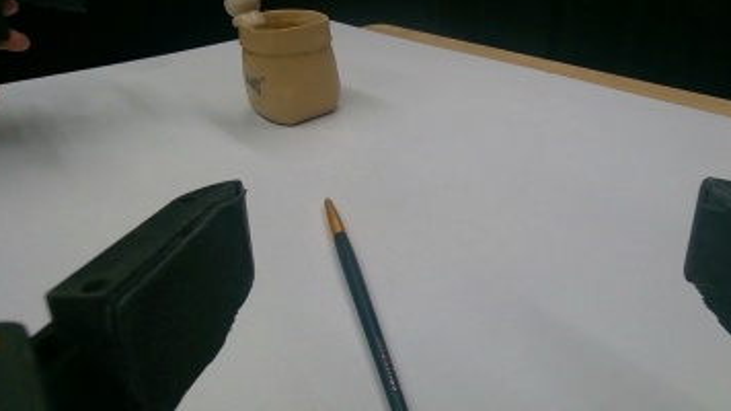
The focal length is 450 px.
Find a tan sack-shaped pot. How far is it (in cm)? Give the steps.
Location: (290, 64)
Edges: (242, 60), (331, 36)
Size in pixels = sqrt((331 - 242)^2 + (60 - 36)^2) = 92 px
Actual size: about 7.2 cm
Distance from the camera = focal length * actual size / size in pixels = 450 * 7.2 / 92 = 35.2 cm
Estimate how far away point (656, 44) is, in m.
1.50
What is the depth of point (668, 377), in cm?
16.3
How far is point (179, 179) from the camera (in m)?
0.29
